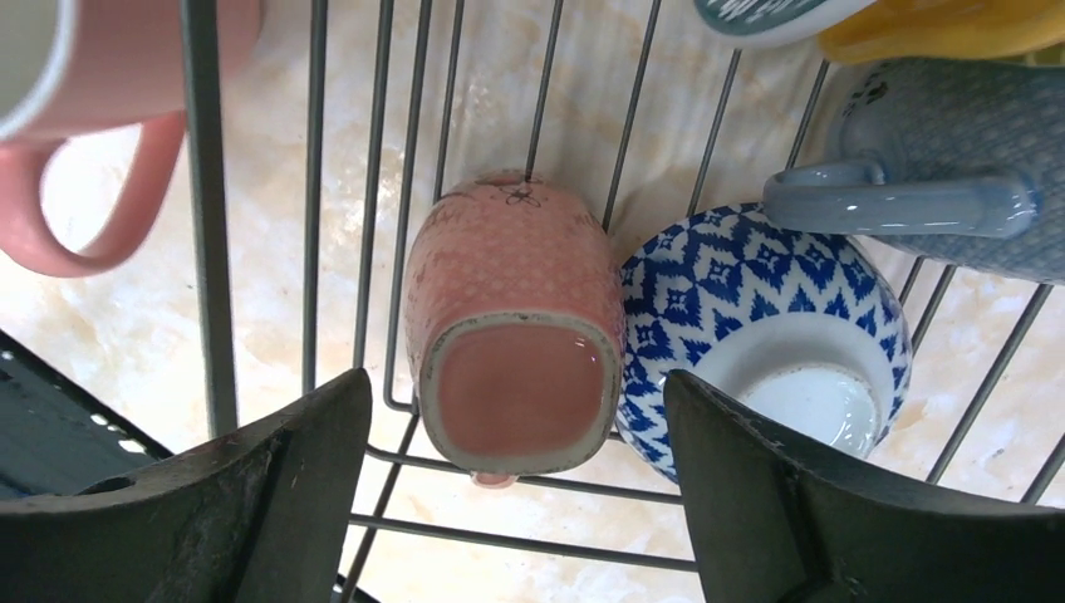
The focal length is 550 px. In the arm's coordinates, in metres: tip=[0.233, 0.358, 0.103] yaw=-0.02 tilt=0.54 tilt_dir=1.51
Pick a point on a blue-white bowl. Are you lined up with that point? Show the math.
Blue-white bowl: pixel (764, 308)
Spot straight below the gripper: (518, 380)
Error right in the picture ≈ 0.074 m
Error up in the picture ≈ 0.014 m
Picture right, in the arm's axes = (cos(yaw), sin(yaw)) = (cos(-0.02), sin(-0.02)) = (1.000, -0.020)
Picture up, in the arm's axes = (-sin(yaw), cos(yaw)) = (0.020, 1.000)
Move = error right × picture right + error up × picture up = 0.074 × (1.000, -0.020) + 0.014 × (0.020, 1.000) = (0.074, 0.013) m
Target = tip + move = (0.233, 0.358) + (0.074, 0.013) = (0.307, 0.371) m
Distance to move = √(0.074² + 0.013²) = 0.075 m
Lined up (within 0.02 m)? 0.075 ≥ 0.02, so no
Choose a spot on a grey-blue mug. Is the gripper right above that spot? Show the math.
Grey-blue mug: pixel (937, 179)
Spot straight below the gripper: (518, 380)
Error right in the picture ≈ 0.105 m
Error up in the picture ≈ 0.054 m
Picture right, in the arm's axes = (cos(yaw), sin(yaw)) = (cos(-0.02), sin(-0.02)) = (1.000, -0.020)
Picture up, in the arm's axes = (-sin(yaw), cos(yaw)) = (0.020, 1.000)
Move = error right × picture right + error up × picture up = 0.105 × (1.000, -0.020) + 0.054 × (0.020, 1.000) = (0.106, 0.052) m
Target = tip + move = (0.233, 0.358) + (0.106, 0.052) = (0.339, 0.410) m
Distance to move = √(0.106² + 0.052²) = 0.118 m
Lined up (within 0.02 m)? 0.118 ≥ 0.02, so no
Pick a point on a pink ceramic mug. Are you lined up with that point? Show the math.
Pink ceramic mug: pixel (91, 50)
Spot straight below the gripper: (518, 380)
Error right in the picture ≈ -0.083 m
Error up in the picture ≈ 0.079 m
Picture right, in the arm's axes = (cos(yaw), sin(yaw)) = (cos(-0.02), sin(-0.02)) = (1.000, -0.020)
Picture up, in the arm's axes = (-sin(yaw), cos(yaw)) = (0.020, 1.000)
Move = error right × picture right + error up × picture up = -0.083 × (1.000, -0.020) + 0.079 × (0.020, 1.000) = (-0.081, 0.081) m
Target = tip + move = (0.233, 0.358) + (-0.081, 0.081) = (0.152, 0.439) m
Distance to move = √((-0.081)² + 0.081²) = 0.115 m
Lined up (within 0.02 m)? 0.115 ≥ 0.02, so no
